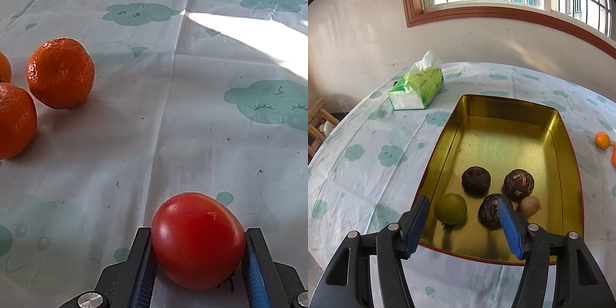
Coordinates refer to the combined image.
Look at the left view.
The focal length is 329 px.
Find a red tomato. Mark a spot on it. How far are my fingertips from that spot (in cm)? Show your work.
Where the fingertips would meet: pixel (200, 245), depth ≈ 12.9 cm
Red tomato: pixel (198, 241), depth ≈ 9.9 cm
Forward = object depth - fingertip depth = 9.9 - 12.9 = -3.0 cm
Right of the fingertips ≈ -0.1 cm
Down from the fingertips ≈ -1.0 cm
Total distance = √(forward² + right² + down²) = √((-3.0)² + (-0.1)² + (-1.0)²) = 3.2 cm
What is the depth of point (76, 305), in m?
0.074
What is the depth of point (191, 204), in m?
0.107
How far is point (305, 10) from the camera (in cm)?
26.1
